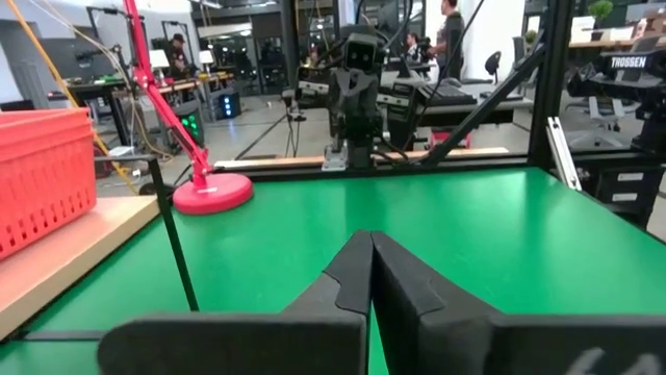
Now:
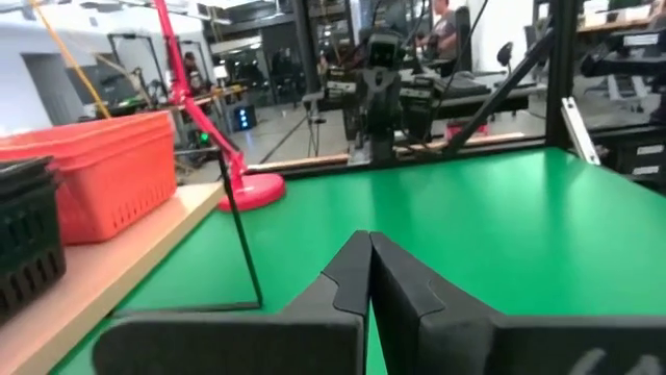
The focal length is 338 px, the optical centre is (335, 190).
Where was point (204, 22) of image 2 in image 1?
[193, 3]
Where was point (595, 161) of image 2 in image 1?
[576, 187]
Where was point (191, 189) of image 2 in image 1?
[122, 199]
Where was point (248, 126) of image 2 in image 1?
[231, 115]
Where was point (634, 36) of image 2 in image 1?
[621, 58]
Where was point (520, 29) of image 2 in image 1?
[509, 40]
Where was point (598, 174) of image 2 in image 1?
[579, 201]
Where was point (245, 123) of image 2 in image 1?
[228, 111]
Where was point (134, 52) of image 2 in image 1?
[115, 28]
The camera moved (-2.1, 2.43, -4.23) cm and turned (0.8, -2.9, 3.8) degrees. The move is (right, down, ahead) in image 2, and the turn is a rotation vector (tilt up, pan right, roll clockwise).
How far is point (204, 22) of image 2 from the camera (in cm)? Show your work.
Same point in image 1: (193, 3)
Lens distortion: small
Without the rotation = (193, 3) rotated by (-0.8, 2.9, -3.8) degrees = (202, 22)
Disparity in x = 202 - 204 = -2 px, too small to triangulate
Depth ≈ 495.9 cm
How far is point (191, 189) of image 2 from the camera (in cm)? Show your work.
Same point in image 1: (122, 199)
Lens distortion: small
Without the rotation = (122, 199) rotated by (-0.8, 2.9, -3.8) degrees = (146, 217)
Disparity in x = 146 - 191 = -45 px
Pixels from centre = 146 - 335 = -189 px
Depth = (focal length · move right - pixels from centre · move ahead) / disparity = (338 · (-2.1) - (-189) · (-4.23)) / (-45) = (-709.8 - 799.47) / (-45) = -1509.27 / (-45) = 33.5 cm
